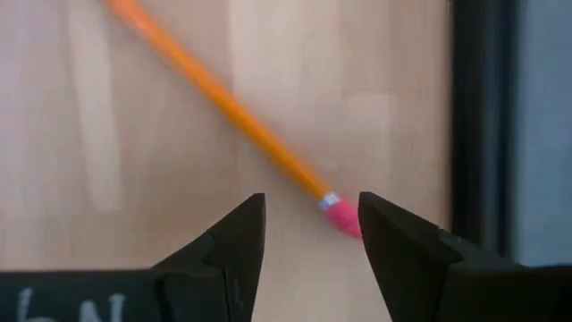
Does the camera see point (241, 218) at a greater distance than point (494, 216)? (Y/N)
=> N
Which one is closer up, point (507, 285) or point (500, 72)?
=> point (507, 285)
What's the depth of point (214, 82) in this frame? Use m. Digits only.
=> 0.118
What distance is point (191, 193) from the camera at? Use m. Digits only.
=> 0.124
What's the range from the camera to point (516, 216)? Use m. Digits only.
=> 0.145
distance from point (494, 216) to point (191, 193)? Use m. Digits only.
=> 0.143
What's the length of the vector from point (507, 285) to point (214, 82)? Use m. Digits only.
=> 0.109
